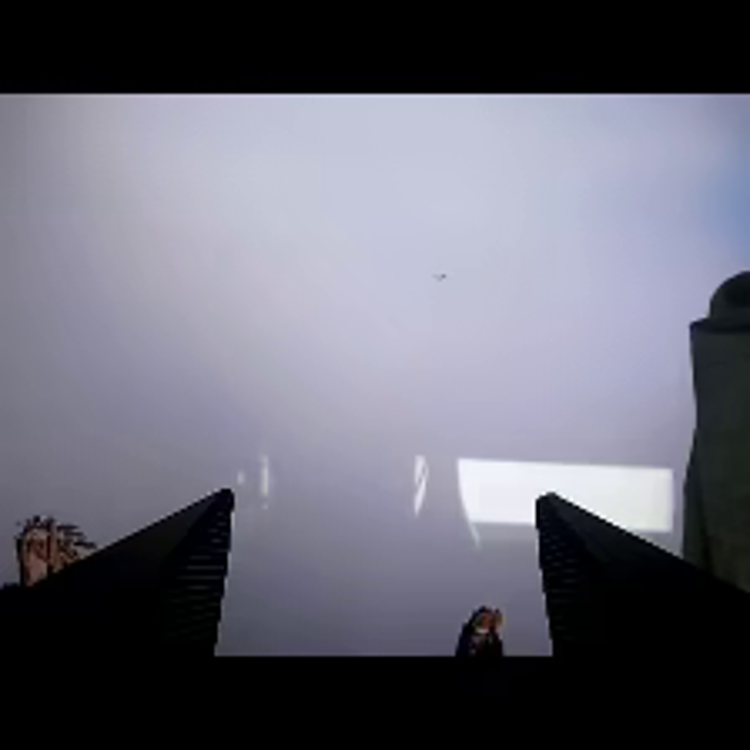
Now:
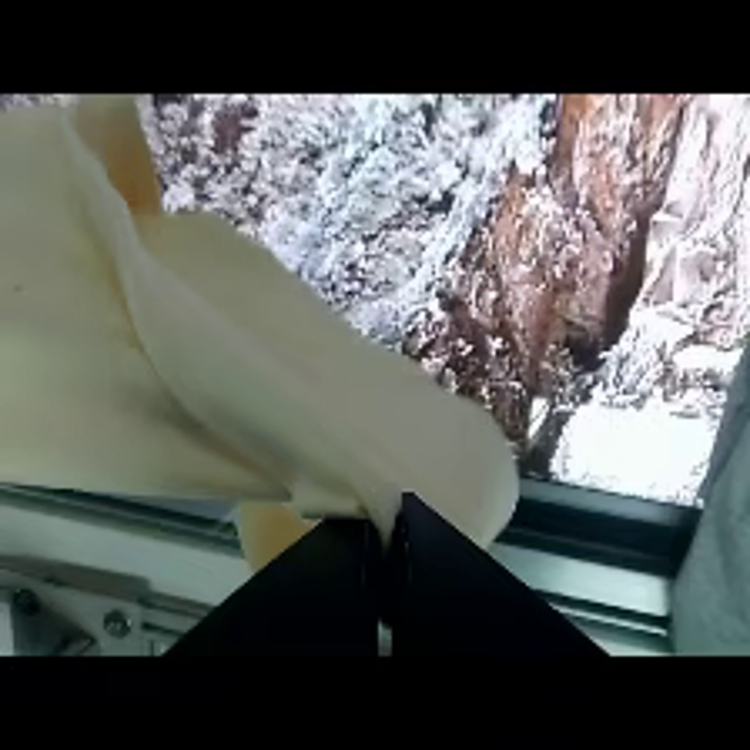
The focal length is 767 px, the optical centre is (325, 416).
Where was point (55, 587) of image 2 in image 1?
out of view
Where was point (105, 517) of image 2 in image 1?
out of view
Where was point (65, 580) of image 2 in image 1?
out of view
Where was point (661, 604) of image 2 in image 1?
out of view
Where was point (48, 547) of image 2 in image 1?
out of view
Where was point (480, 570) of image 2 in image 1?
on the gripper
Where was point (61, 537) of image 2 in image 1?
out of view
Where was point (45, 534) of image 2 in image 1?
out of view
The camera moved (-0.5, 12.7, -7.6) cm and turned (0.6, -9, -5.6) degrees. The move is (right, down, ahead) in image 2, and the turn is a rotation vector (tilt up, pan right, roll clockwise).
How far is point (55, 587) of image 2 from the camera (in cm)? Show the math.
Same point in image 1: out of view, so can't triangulate
Depth ≈ 53.5 cm
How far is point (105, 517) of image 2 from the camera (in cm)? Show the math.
Same point in image 1: out of view, so can't triangulate
Depth ≈ 51.3 cm
